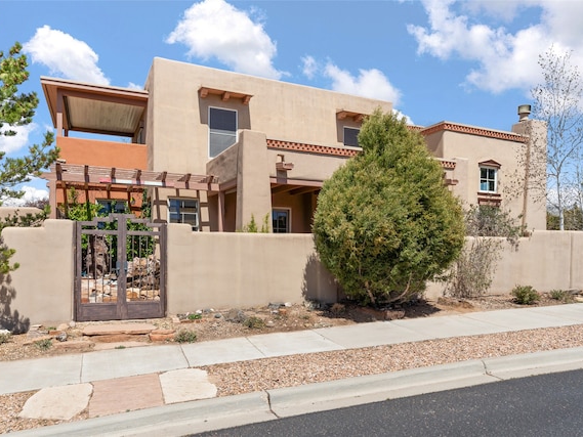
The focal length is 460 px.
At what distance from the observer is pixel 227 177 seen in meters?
14.3

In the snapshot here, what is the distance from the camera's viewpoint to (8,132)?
295 inches

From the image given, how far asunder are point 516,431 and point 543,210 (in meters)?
20.6

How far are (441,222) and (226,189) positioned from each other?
25.3 feet

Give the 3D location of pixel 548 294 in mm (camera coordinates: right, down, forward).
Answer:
(7311, 2154, 13172)

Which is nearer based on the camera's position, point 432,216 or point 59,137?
point 432,216

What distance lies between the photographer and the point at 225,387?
5496mm

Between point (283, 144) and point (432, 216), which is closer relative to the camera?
point (432, 216)

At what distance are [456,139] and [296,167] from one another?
410 inches

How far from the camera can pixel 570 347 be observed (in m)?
7.48

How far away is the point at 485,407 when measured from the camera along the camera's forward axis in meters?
5.12

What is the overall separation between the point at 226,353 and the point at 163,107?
1108cm

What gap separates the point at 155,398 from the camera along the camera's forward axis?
516 cm

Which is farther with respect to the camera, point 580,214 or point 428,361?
point 580,214

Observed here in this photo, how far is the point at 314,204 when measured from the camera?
58.1ft

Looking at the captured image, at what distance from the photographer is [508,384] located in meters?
5.94

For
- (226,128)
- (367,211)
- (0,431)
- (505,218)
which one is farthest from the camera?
(226,128)

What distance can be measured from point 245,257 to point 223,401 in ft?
16.8

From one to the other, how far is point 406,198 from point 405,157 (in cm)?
100

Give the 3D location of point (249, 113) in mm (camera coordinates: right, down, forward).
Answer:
(-1589, -3992, 17319)

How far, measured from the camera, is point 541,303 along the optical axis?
12.0 metres

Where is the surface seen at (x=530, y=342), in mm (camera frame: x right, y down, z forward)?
(4011, 2083, 7780)

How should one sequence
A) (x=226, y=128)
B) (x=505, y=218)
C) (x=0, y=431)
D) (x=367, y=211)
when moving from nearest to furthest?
(x=0, y=431) < (x=367, y=211) < (x=505, y=218) < (x=226, y=128)
